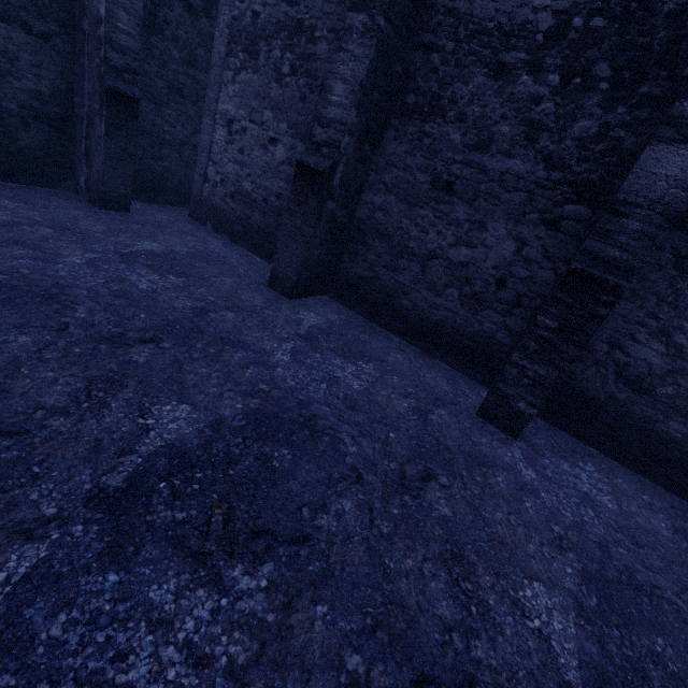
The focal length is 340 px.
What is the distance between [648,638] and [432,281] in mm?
4849

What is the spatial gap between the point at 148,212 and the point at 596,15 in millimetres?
8810

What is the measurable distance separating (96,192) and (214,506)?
7.64 m

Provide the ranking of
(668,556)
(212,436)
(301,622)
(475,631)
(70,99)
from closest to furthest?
1. (301,622)
2. (475,631)
3. (212,436)
4. (668,556)
5. (70,99)

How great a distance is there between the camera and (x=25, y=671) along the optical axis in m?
1.49

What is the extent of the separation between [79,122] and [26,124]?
0.85 m

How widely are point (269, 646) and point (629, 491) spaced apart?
16.2 feet

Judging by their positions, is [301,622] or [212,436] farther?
[212,436]

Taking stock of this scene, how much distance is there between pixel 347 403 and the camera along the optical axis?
13.4 ft

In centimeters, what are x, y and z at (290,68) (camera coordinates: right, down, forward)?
(-103, -534, 666)

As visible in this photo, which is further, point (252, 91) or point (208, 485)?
point (252, 91)

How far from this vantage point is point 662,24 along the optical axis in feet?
13.2

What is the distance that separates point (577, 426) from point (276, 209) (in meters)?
6.96

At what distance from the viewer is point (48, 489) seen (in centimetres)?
216

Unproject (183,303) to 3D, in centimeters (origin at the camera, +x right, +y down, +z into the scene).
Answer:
(-227, -57, 486)

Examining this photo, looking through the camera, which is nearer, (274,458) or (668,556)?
(274,458)

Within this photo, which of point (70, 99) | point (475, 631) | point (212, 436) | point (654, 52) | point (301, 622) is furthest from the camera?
point (70, 99)

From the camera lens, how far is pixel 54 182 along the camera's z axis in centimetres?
726

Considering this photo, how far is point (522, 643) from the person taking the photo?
232 centimetres

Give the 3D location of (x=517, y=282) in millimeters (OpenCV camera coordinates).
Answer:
(2703, -962, 5355)

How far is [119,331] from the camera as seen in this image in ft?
12.5

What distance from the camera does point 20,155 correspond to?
6660 mm

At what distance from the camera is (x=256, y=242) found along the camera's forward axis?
8.01m
